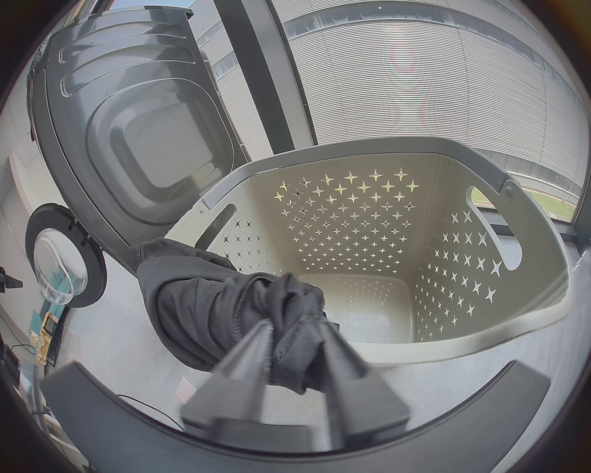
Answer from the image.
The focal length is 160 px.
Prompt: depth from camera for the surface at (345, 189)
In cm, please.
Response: Approx. 27.4 centimeters.

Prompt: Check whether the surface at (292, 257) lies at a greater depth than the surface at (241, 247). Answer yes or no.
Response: Yes.

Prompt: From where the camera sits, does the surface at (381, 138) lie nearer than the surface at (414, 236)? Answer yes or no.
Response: Yes.

